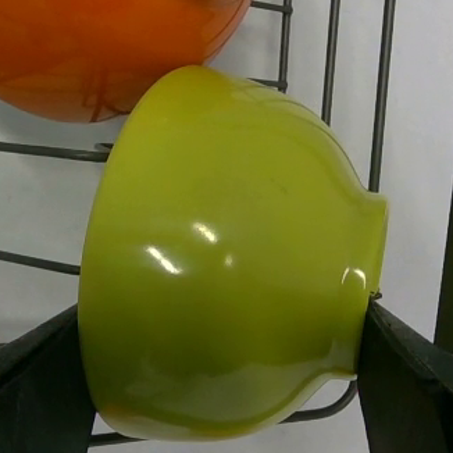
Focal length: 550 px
Say someone nudges the orange bowl at pixel (63, 9) straight toward the middle of the picture. Would it slide left or right? right
Sliding the orange bowl at pixel (63, 9) straight sideways out of the frame, which way is the shorter trip, left or right? left
